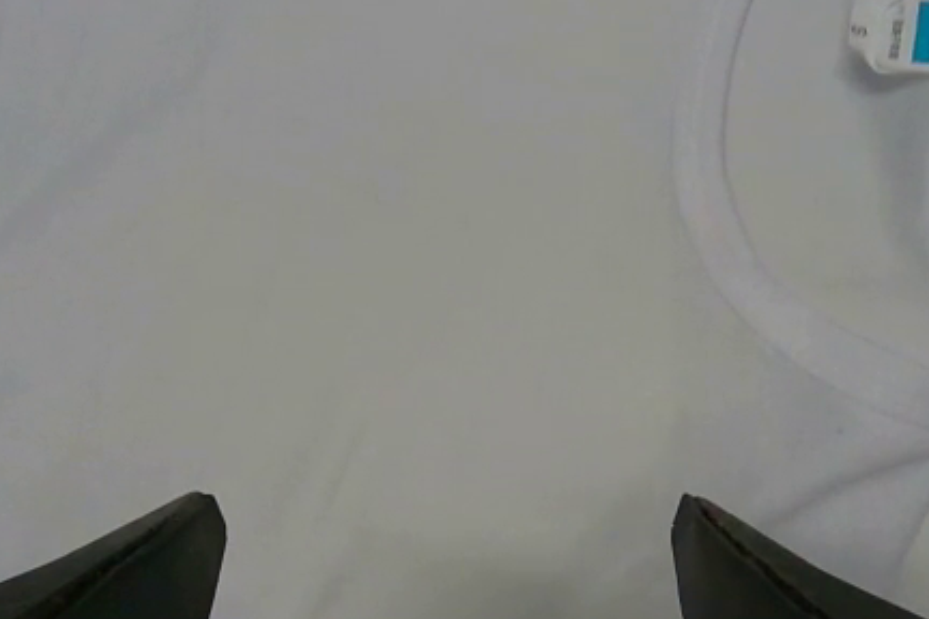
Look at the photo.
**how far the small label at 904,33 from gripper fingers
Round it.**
19 cm

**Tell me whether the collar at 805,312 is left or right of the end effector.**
Right

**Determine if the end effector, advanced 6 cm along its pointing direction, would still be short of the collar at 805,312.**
Yes

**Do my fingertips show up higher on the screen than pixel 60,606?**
Yes

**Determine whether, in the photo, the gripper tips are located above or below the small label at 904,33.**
Below

